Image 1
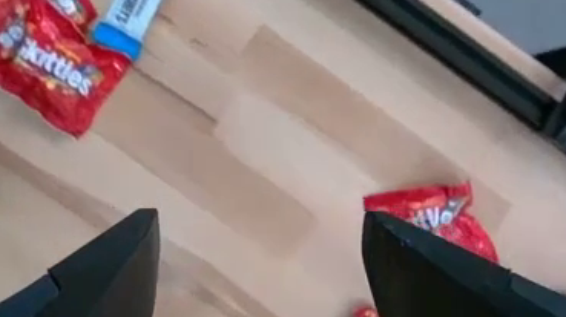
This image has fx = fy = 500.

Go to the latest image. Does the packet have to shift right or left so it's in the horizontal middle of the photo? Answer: right
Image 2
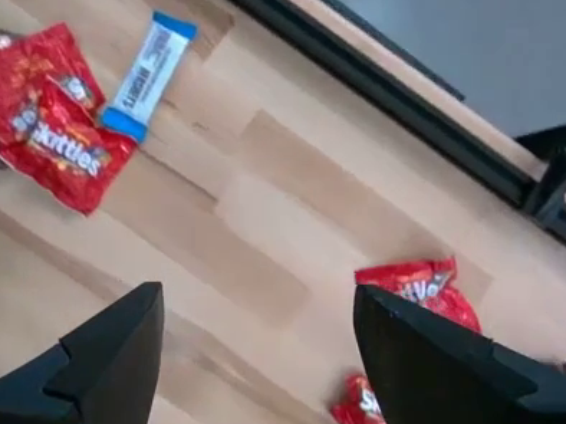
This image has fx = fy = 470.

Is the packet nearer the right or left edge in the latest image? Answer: left
